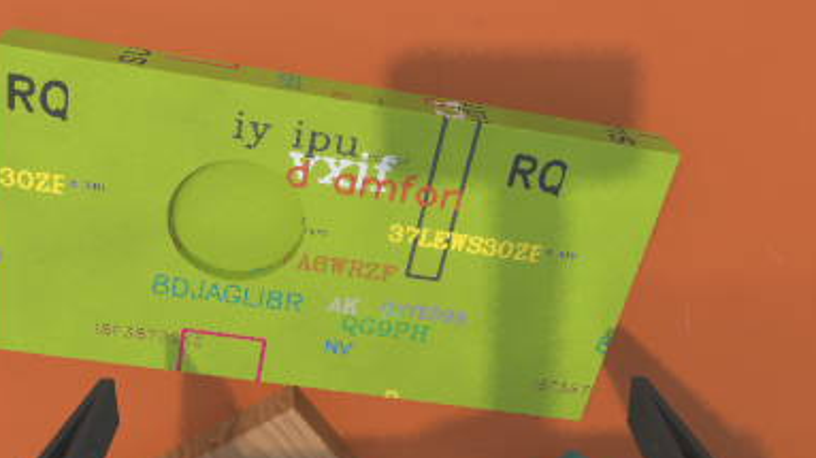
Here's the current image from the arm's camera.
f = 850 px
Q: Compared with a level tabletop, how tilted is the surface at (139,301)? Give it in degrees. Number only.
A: 0
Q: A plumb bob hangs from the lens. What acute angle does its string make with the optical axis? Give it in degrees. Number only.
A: 30
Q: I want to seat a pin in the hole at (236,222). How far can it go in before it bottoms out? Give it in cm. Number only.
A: 0.4
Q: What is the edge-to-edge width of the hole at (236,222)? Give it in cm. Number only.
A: 3.0
